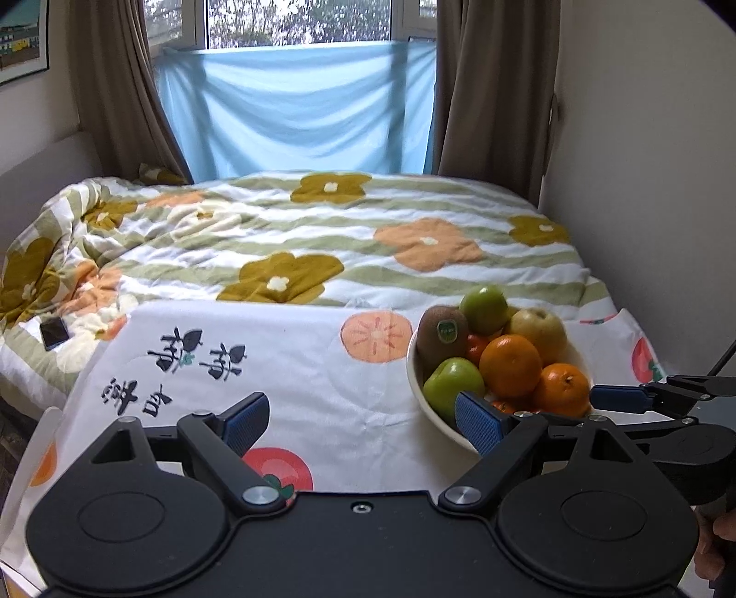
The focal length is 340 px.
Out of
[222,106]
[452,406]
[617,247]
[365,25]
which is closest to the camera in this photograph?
[452,406]

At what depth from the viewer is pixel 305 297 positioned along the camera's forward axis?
0.719m

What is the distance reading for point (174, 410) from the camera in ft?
0.988

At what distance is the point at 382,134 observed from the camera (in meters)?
1.437

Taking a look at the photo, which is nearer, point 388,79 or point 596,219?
point 596,219

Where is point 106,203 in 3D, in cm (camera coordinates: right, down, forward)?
(-104.3, -47.2, 104.9)

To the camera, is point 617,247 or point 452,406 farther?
point 617,247

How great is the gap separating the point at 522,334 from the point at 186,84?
1746 millimetres

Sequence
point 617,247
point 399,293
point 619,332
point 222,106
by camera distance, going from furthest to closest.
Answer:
1. point 222,106
2. point 617,247
3. point 399,293
4. point 619,332

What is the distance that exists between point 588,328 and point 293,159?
1.489 meters

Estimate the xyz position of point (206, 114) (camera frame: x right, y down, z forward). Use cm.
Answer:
(-74.9, -98.4, 131.0)

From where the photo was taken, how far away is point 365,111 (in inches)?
53.58

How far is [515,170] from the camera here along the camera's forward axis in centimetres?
134.3

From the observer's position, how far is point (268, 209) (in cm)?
107.9

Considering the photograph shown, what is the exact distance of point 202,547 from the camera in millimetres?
43

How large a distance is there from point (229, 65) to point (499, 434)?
1728mm

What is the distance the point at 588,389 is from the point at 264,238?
0.880 meters

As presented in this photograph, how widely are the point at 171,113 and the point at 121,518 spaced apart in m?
1.855

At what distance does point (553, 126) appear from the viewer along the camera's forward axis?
1118 mm

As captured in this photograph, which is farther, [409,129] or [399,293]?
[409,129]

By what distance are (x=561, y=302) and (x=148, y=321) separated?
82.2 cm

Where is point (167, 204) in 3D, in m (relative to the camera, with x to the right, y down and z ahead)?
(-0.701, -0.412, 1.043)

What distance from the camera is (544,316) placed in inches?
12.62
